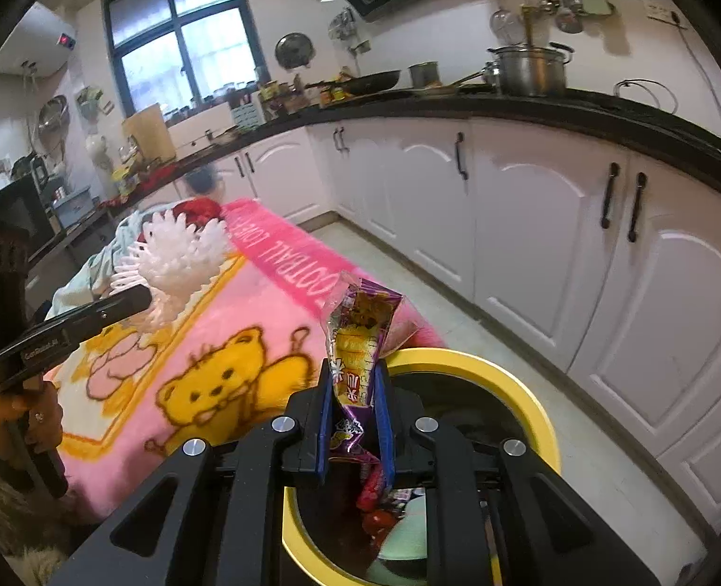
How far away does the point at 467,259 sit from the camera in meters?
0.85

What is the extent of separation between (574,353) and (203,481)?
0.79m

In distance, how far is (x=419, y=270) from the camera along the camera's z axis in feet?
3.96

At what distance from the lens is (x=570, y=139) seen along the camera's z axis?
365 mm

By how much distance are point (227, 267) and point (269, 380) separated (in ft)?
0.96

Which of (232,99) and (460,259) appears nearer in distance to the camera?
(460,259)

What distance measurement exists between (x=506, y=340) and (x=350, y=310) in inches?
36.02

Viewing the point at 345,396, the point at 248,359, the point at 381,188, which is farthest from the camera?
the point at 381,188

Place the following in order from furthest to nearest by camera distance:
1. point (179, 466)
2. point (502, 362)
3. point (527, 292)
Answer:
point (502, 362) → point (527, 292) → point (179, 466)

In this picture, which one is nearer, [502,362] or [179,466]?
[179,466]

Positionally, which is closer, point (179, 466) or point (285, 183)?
point (179, 466)

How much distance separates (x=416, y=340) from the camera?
1.066ft

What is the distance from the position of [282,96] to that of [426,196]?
1.57 meters

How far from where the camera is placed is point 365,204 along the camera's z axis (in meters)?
1.35

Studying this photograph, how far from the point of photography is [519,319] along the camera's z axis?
2.422 feet

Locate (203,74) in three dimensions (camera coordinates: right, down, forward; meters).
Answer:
(-1.168, -1.659, 1.482)

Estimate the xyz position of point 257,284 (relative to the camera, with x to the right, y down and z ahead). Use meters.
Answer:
(-0.153, -0.013, 0.413)

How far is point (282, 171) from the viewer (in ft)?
5.08

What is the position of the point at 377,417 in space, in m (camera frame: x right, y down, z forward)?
(0.006, 0.040, 0.088)

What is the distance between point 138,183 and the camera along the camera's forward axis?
1462mm

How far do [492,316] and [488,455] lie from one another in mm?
868

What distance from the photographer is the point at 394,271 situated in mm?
1297

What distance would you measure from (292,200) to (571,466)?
5.957 feet
